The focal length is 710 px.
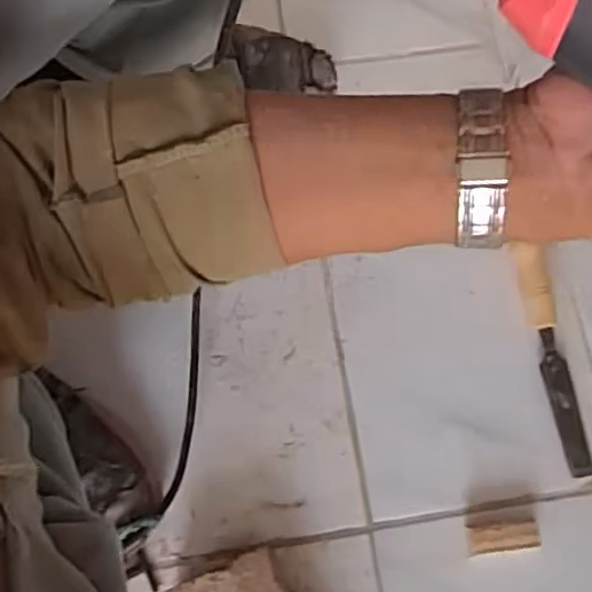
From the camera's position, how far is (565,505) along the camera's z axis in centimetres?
51.7

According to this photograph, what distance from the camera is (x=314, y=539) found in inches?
20.36

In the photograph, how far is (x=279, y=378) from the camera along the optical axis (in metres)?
0.558

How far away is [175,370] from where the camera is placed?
1.908ft

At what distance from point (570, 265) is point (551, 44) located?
0.342 m

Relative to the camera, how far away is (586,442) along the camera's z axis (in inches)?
20.88

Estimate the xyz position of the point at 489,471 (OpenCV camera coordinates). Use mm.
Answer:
(146, 132, 531)

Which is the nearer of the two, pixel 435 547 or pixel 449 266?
pixel 435 547

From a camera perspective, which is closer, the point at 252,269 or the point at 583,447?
the point at 252,269

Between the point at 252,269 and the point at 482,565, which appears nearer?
the point at 252,269

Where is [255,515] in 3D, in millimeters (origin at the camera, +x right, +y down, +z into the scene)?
(-29, 161, 524)

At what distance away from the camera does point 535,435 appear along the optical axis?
0.536m

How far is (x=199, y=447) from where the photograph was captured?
1.768 feet

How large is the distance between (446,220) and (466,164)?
0.026 meters

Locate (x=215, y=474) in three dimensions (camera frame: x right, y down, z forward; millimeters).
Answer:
(-59, 133, 532)

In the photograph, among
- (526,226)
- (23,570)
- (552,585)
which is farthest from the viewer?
(552,585)

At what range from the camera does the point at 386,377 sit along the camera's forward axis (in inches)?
21.84

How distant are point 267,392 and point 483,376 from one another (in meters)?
0.170

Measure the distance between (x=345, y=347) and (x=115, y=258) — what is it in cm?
29.4

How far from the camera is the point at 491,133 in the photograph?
10.61 inches

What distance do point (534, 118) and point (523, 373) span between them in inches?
12.50

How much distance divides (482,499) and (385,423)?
0.296 ft

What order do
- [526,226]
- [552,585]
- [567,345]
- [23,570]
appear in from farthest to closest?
1. [567,345]
2. [552,585]
3. [526,226]
4. [23,570]
